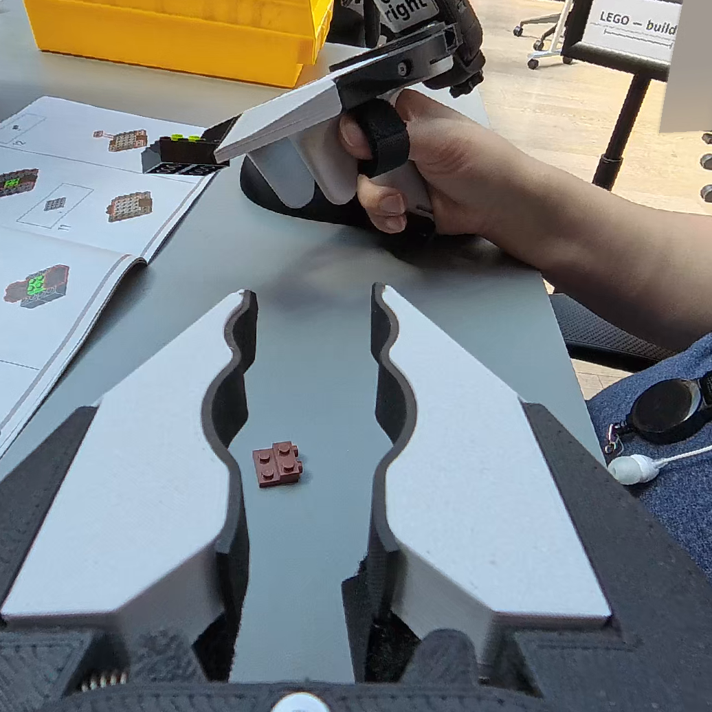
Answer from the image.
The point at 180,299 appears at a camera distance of 291 millimeters.
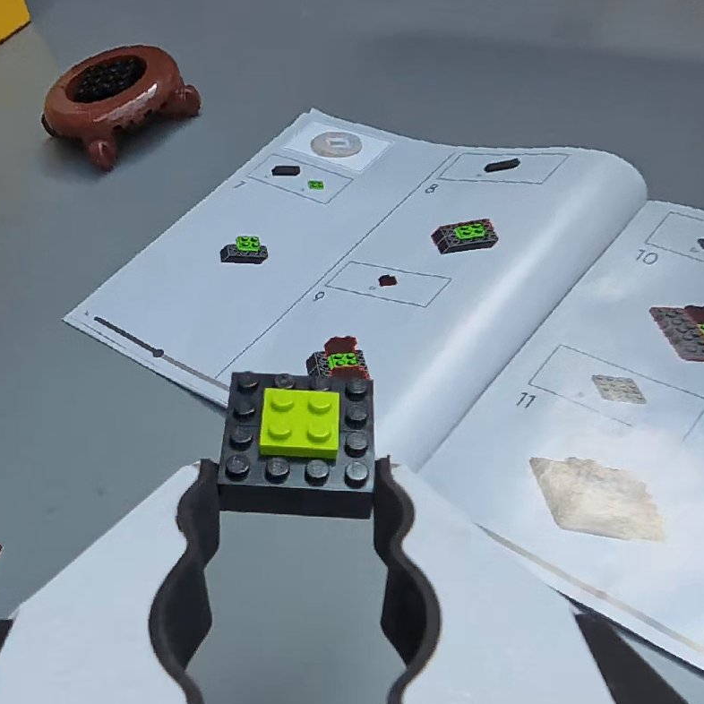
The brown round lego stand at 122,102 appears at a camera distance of 420 millimeters.
